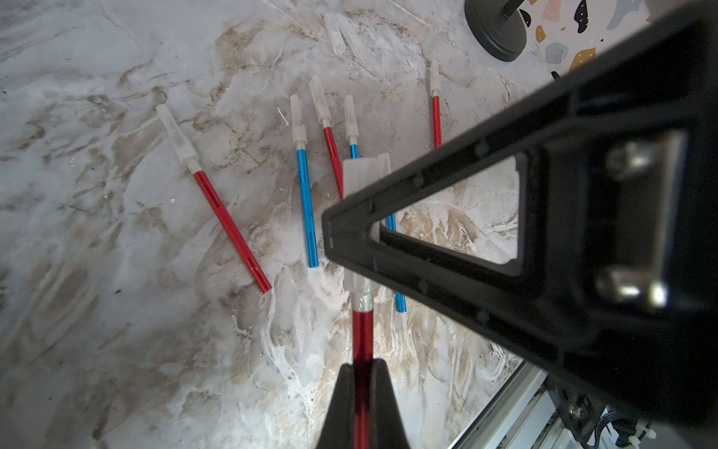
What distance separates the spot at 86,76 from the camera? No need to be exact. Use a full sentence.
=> In camera coordinates, the spot at 86,76 has a depth of 17 cm.
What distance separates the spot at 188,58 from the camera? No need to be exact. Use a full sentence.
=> In camera coordinates, the spot at 188,58 has a depth of 20 cm.
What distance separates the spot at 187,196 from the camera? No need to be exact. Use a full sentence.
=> In camera coordinates, the spot at 187,196 has a depth of 18 cm.
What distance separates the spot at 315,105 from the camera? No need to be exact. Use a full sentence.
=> In camera coordinates, the spot at 315,105 has a depth of 24 cm.
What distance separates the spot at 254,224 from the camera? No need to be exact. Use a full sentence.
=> In camera coordinates, the spot at 254,224 has a depth of 20 cm.
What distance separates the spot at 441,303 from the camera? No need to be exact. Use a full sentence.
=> In camera coordinates, the spot at 441,303 has a depth of 7 cm.
